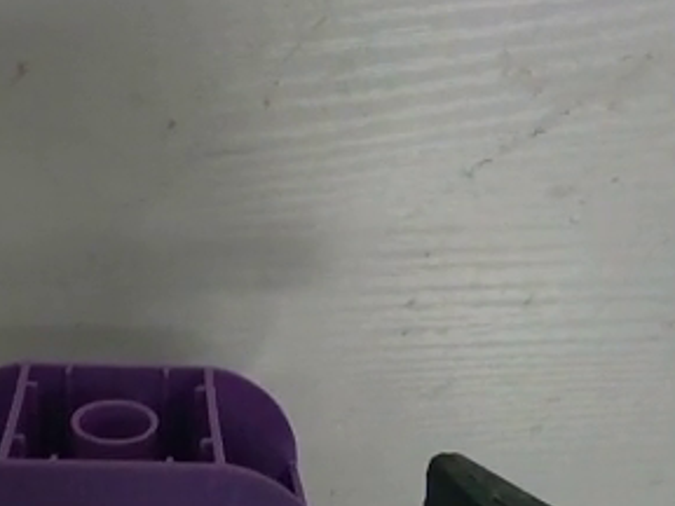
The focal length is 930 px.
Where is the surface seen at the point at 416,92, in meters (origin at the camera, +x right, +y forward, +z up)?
(0.014, 0.176, 0.029)

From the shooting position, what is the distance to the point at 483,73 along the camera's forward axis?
178 mm

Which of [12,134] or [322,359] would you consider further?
[322,359]

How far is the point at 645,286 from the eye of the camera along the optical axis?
20.0 centimetres

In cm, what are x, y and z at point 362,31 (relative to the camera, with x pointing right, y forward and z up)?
(0.4, 17.0, 3.9)

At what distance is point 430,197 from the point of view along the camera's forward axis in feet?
0.604

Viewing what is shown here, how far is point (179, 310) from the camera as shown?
7.17 inches

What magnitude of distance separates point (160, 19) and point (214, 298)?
2.11 inches

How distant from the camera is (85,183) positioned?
6.69 inches

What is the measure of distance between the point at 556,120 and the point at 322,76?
4.5cm

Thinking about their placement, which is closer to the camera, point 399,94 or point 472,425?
point 399,94

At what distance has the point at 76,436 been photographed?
133 mm

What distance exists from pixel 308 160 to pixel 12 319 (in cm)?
6.5

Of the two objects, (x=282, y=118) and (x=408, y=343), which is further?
(x=408, y=343)

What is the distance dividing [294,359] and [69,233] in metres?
0.053

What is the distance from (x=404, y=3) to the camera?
170 millimetres

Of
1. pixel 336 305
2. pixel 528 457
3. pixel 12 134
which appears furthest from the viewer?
pixel 528 457

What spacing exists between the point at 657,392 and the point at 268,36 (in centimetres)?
11.4

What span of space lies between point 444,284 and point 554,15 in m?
0.053

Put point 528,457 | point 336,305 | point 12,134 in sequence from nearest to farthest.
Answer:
point 12,134
point 336,305
point 528,457

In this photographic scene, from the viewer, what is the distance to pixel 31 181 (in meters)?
0.168

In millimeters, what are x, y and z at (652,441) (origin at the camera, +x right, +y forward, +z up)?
(69, 215, -42)

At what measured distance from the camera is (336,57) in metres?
0.171
